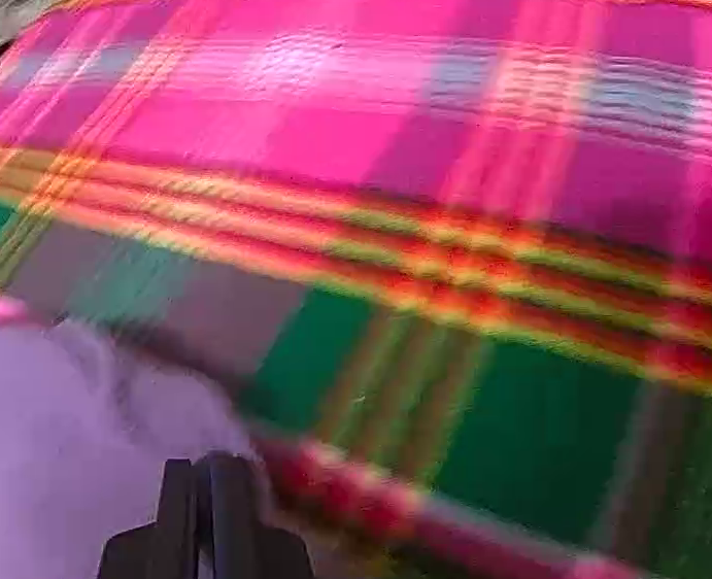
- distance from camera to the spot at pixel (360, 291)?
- 15 cm.
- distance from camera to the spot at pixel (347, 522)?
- 12 cm.
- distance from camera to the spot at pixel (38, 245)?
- 20 cm.
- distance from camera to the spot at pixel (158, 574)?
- 8 cm.
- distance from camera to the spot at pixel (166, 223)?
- 18 cm.
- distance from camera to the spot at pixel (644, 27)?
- 17 cm.
